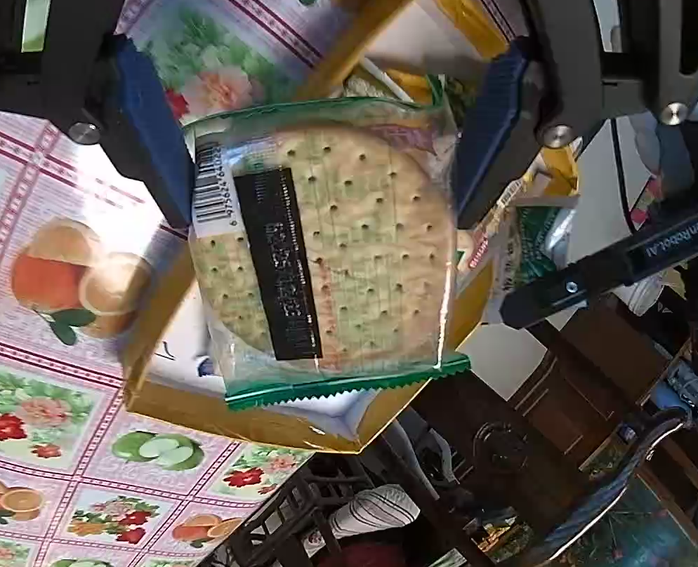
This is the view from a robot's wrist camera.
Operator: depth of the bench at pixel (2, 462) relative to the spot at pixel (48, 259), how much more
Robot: Approximately 4.1 cm
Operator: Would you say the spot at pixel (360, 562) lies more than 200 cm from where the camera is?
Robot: No
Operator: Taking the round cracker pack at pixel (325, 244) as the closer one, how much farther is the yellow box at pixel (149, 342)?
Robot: Approximately 11.9 cm
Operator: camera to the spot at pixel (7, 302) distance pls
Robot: Approximately 19.4 cm
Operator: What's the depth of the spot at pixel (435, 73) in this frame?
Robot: Approximately 25.3 cm
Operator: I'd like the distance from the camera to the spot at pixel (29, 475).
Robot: Approximately 25.9 cm
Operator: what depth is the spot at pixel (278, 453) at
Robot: Approximately 39.3 cm
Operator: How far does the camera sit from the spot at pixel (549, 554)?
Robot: Approximately 51.4 cm
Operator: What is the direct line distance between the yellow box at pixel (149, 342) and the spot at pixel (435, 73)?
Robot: Approximately 24.1 cm
